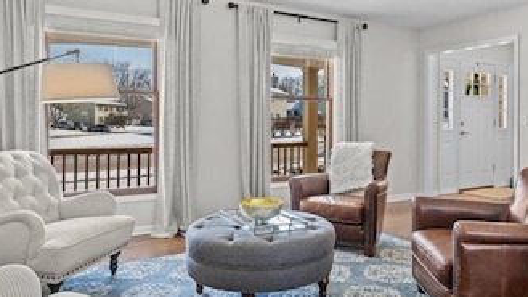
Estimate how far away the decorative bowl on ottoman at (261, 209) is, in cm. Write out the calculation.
Edges: (239, 208), (281, 208)
Physical span ≈ 26.7 cm
Span in pixels = 281 − 239 = 42 px
Focal length ≈ 480 px
Distance = focal length × physical span / span in pixels = 480 × 26.7 / 42 = 305.1 cm
